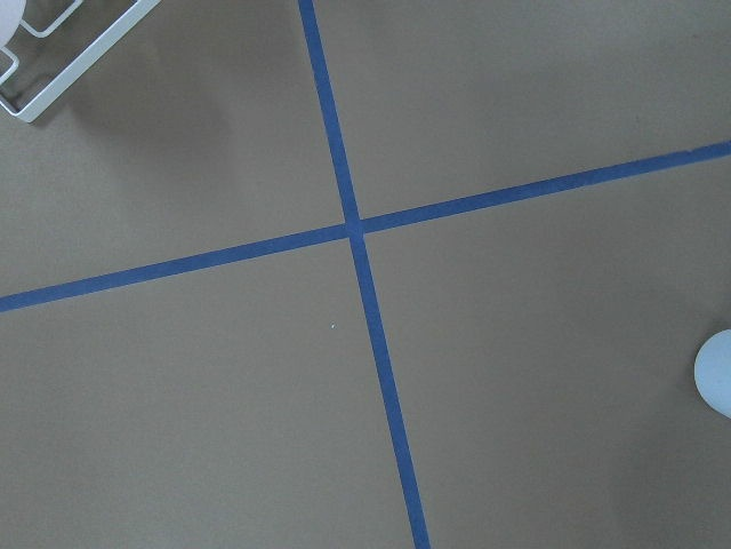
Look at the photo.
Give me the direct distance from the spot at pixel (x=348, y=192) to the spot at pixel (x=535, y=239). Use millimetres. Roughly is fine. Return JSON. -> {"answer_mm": 130}
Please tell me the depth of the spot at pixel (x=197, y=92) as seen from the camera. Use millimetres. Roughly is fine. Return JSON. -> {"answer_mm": 367}
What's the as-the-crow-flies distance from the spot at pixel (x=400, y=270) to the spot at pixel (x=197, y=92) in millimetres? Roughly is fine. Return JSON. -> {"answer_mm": 187}
